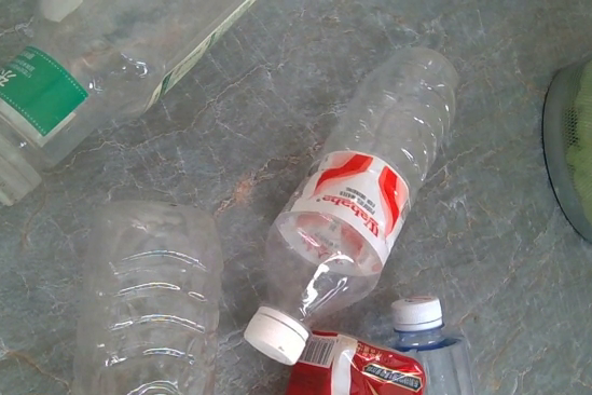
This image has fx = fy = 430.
depth from camera for the red-white label at (355, 186)
Measure in mm. Answer: 228mm
narrower than 40mm, the white-capped bottle at (330, 242)? Reply YES or NO. Answer: NO
How far away does the green label at (33, 83) sit from the point where this was shot? Measure in mm. Answer: 170mm
